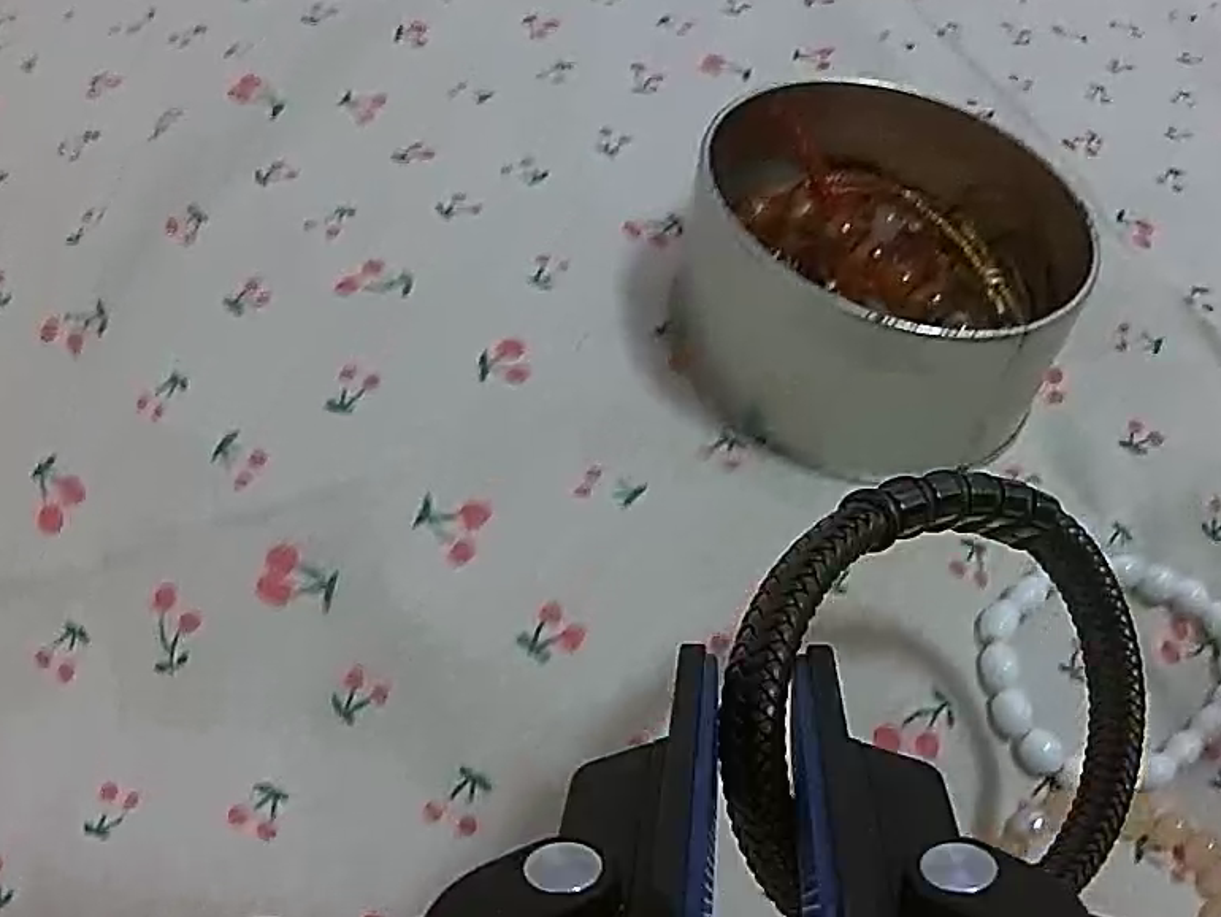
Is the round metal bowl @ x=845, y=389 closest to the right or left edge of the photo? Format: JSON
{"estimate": "right"}
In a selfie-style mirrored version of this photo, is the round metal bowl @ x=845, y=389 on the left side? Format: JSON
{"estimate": "yes"}
